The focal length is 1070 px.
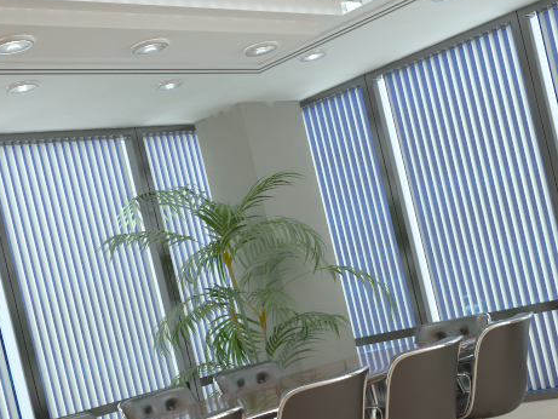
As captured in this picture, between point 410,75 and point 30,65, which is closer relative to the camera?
point 30,65

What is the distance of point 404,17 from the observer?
794 centimetres

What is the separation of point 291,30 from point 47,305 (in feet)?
10.2

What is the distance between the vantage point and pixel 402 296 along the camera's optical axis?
9.72m

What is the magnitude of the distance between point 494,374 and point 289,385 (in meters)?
1.19

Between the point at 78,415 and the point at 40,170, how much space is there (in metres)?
2.71

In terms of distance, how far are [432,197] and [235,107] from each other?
1.89m

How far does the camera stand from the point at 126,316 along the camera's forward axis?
29.6ft

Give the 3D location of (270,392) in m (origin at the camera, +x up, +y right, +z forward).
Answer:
(-1.06, -0.05, 6.14)

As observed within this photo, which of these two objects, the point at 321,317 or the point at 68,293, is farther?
the point at 68,293

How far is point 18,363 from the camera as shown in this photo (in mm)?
8009

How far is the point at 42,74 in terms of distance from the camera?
6939 mm

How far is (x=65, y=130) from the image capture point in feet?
28.9

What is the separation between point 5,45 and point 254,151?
4.17 metres

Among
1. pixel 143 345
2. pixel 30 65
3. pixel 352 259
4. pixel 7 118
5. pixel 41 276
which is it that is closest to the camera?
pixel 30 65

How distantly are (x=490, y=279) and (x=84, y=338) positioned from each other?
3.43 metres

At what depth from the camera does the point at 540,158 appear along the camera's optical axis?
8.66 metres

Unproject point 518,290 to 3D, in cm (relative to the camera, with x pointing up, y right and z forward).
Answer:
(-67, 198, 895)

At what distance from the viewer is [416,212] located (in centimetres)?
949

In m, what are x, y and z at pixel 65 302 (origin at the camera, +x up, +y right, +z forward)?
(-0.75, -1.73, 8.59)

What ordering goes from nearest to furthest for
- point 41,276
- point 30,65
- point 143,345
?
1. point 30,65
2. point 41,276
3. point 143,345

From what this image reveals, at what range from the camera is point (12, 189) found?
27.7ft

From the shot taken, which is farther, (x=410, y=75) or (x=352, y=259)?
(x=352, y=259)
